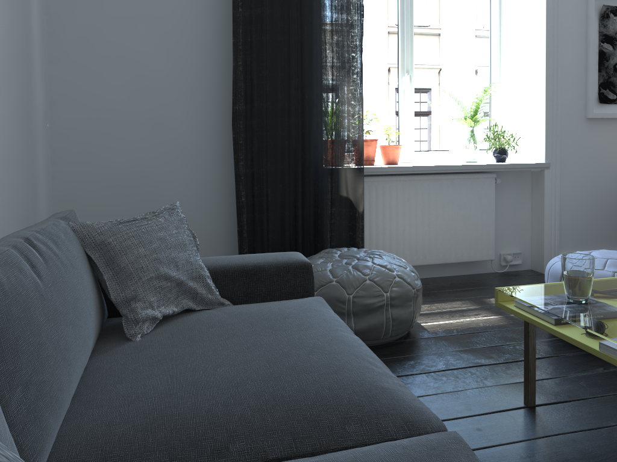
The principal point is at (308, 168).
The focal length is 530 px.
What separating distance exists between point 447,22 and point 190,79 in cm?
203

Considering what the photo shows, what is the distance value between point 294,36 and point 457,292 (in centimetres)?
182

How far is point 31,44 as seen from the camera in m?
2.59

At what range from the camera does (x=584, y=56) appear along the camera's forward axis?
12.1ft

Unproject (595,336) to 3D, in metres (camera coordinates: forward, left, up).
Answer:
(1.51, -0.82, -0.48)

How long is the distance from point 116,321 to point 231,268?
1.36ft

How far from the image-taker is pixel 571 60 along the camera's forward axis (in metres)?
3.67

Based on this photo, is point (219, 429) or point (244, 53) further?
point (244, 53)

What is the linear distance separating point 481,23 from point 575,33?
0.67 metres

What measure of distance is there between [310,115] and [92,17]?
1.32m

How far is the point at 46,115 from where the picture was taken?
2.85 meters

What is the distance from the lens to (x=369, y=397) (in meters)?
1.11

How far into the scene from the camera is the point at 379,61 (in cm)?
385

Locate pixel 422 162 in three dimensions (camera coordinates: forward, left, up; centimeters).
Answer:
(395, -85, 4)

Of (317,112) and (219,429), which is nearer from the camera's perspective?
(219,429)

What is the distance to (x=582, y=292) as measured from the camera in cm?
166

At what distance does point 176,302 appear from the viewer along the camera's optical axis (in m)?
1.65

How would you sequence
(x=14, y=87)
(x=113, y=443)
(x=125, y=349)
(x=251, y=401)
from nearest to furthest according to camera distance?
(x=113, y=443), (x=251, y=401), (x=125, y=349), (x=14, y=87)

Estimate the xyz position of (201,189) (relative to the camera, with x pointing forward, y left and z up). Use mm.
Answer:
(3097, 624, -128)

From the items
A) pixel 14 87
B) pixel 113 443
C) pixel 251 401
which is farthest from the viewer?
pixel 14 87

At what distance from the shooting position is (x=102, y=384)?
120cm

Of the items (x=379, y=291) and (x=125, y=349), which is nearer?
(x=125, y=349)

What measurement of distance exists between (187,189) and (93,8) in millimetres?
1123
